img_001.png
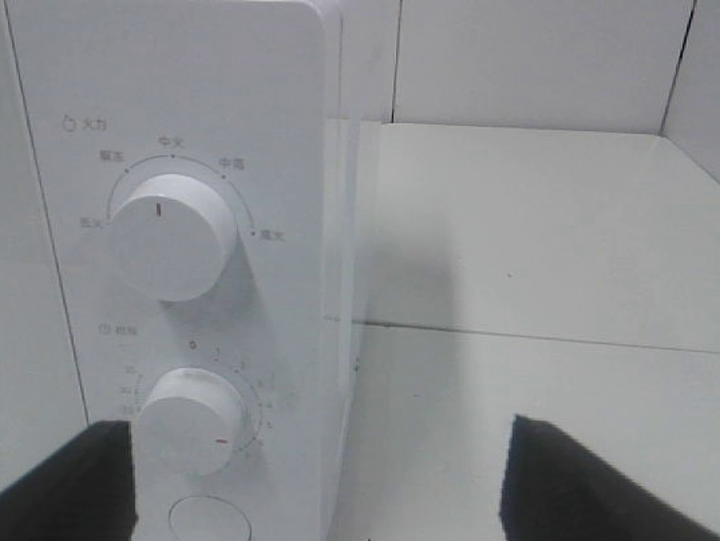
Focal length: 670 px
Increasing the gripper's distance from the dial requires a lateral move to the right.
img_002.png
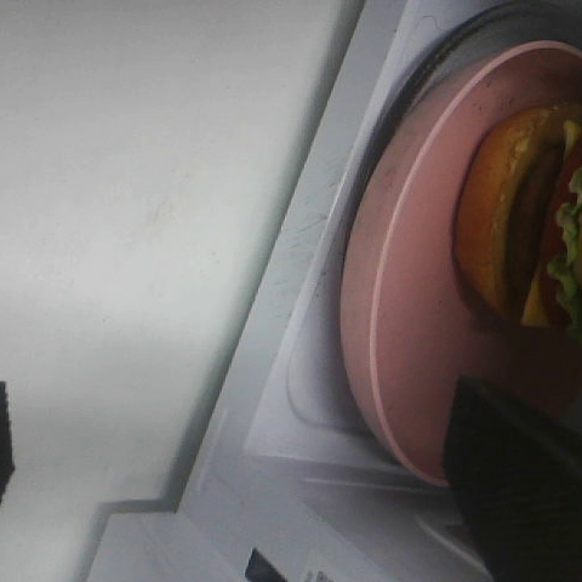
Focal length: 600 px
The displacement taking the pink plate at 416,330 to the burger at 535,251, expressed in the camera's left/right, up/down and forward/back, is 4.6 centimetres right, 3.9 centimetres up and 2.5 centimetres back.
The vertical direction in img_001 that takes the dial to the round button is up.
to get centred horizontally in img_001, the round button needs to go right.
